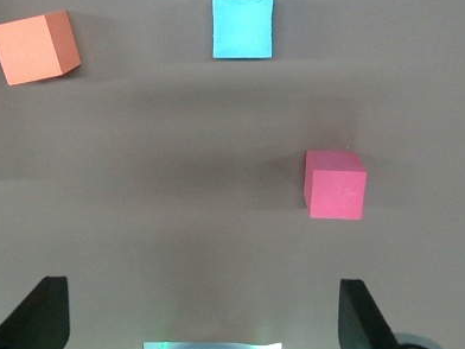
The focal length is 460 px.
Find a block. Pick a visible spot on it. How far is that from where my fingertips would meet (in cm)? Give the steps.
Where the fingertips would meet: pixel (206, 289), depth ≈ 16.4 cm
Block: pixel (34, 45), depth ≈ 46.0 cm
Forward = object depth - fingertip depth = 46.0 - 16.4 = 29.6 cm
Right of the fingertips ≈ -19.0 cm
Down from the fingertips ≈ -13.2 cm
Distance = sqrt(forward^2 + right^2 + down^2) = sqrt(29.6^2 + (-19.0)^2 + (-13.2)^2) = 37.6 cm
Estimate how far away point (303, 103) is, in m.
0.537
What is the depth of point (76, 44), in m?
0.520
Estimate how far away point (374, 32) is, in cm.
51.2
